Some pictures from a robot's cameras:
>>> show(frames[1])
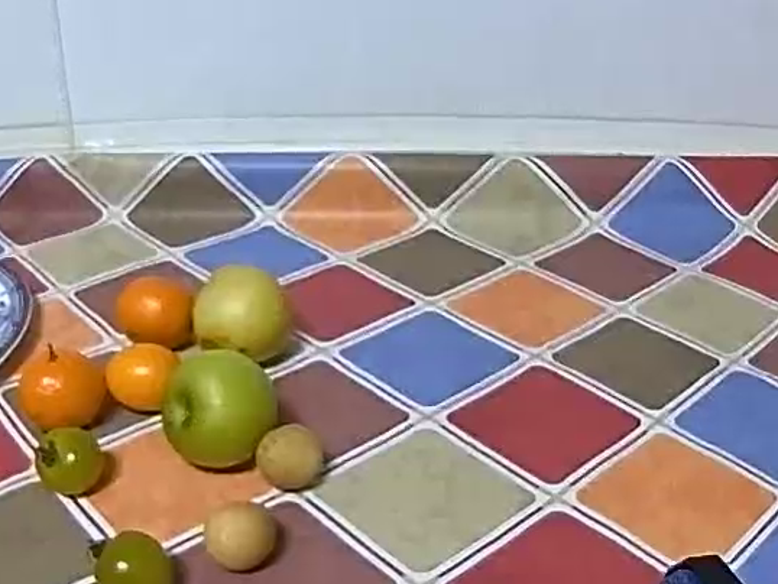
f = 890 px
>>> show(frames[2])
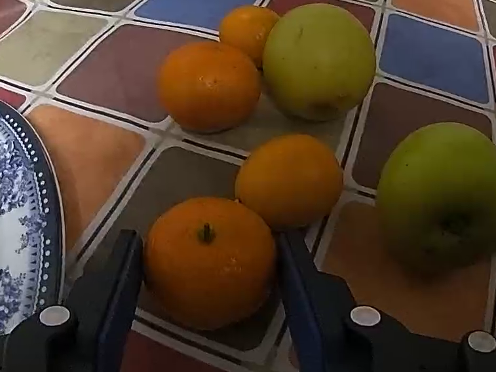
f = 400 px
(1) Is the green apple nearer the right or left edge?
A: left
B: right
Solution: B
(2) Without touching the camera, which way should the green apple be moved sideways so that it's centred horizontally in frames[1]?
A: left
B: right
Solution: B
